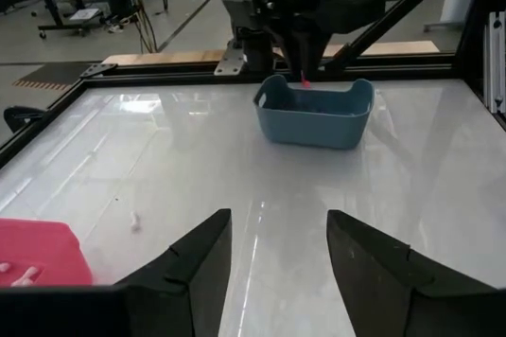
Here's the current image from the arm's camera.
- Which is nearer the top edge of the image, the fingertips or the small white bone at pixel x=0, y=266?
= the fingertips
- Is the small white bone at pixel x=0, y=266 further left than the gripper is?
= yes
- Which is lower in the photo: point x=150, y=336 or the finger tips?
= point x=150, y=336
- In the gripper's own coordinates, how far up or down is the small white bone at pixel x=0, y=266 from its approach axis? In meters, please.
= down: 0.146
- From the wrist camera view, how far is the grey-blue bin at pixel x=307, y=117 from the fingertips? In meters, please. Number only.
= 0.291
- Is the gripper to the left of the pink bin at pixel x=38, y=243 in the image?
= no
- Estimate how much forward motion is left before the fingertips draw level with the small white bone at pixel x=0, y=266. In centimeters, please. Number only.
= 16.3
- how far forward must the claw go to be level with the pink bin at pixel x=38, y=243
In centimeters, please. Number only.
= 15.4
